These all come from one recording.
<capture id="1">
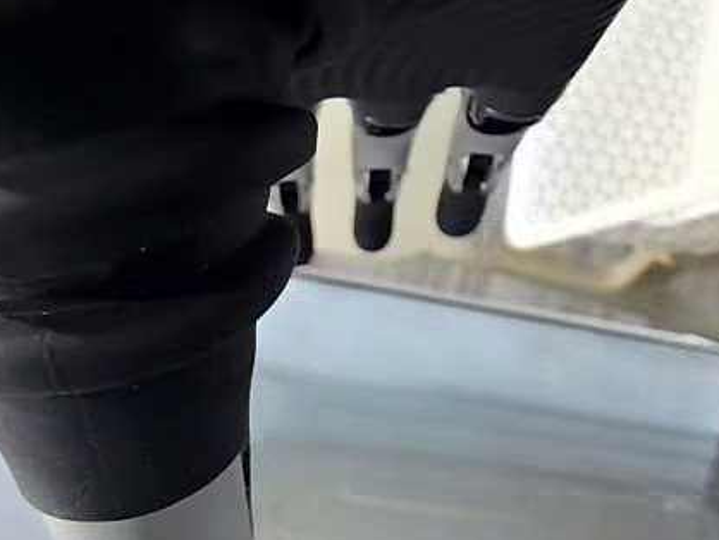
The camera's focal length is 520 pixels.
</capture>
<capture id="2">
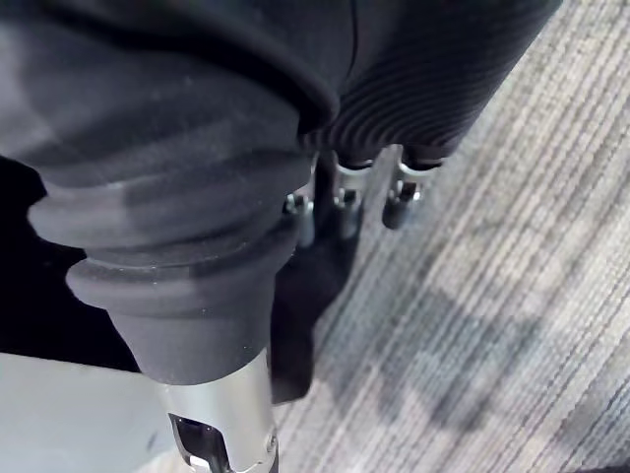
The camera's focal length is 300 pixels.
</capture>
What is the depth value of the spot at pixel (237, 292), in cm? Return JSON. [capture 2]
{"value_cm": 6.2}

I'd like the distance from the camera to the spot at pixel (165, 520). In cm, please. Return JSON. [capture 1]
{"value_cm": 7.1}

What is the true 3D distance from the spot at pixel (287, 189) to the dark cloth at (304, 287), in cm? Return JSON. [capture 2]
{"value_cm": 20.2}

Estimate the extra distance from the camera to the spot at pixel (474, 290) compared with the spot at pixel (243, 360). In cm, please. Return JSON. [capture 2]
{"value_cm": 18.3}

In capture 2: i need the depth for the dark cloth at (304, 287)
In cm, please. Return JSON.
{"value_cm": 26.1}

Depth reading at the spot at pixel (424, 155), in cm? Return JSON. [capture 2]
{"value_cm": 10.8}

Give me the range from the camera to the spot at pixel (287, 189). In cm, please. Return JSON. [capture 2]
{"value_cm": 6.4}

